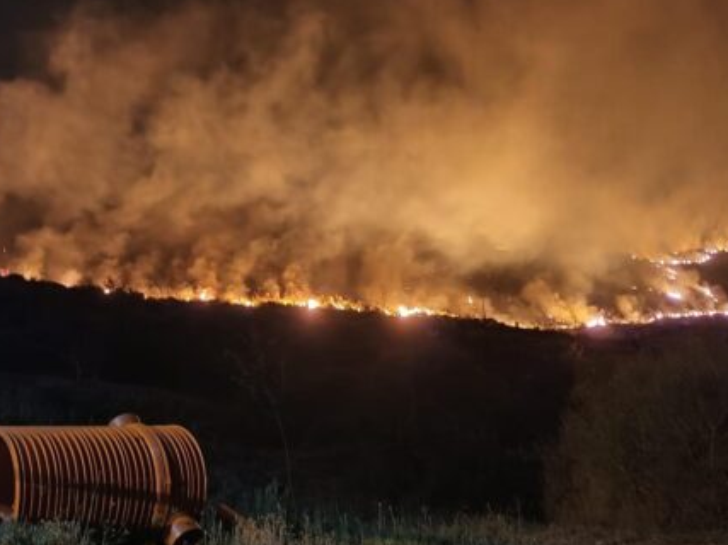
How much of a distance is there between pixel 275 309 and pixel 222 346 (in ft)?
14.7

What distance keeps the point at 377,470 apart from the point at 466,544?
1069cm

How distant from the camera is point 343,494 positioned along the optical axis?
19701mm

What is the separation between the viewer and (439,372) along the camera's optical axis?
102 feet

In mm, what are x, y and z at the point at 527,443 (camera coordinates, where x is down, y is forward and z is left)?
(3701, 23249, -3529)

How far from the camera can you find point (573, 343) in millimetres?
27163

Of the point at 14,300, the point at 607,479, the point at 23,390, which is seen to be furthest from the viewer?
the point at 14,300

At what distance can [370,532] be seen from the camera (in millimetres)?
12567

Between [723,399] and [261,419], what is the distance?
1376 cm

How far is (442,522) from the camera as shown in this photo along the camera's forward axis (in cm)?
1377

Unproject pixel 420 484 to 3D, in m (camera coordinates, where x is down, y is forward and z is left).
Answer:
(4.23, 21.36, -1.12)

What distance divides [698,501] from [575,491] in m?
2.30

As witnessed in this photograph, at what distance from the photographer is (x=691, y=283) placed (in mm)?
26454

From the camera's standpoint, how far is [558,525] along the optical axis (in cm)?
1418

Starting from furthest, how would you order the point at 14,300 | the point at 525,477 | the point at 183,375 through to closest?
the point at 14,300 > the point at 183,375 > the point at 525,477

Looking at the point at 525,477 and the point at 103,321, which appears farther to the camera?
the point at 103,321

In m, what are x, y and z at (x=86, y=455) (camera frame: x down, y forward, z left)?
(1.77, 10.26, 2.68)

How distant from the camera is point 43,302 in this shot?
37.9 m

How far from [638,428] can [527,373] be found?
51.9 ft

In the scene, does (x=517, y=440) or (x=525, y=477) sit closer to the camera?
(x=525, y=477)

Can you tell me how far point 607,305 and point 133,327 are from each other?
50.9 feet

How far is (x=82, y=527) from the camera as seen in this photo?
32.2 ft

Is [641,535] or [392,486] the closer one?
[641,535]
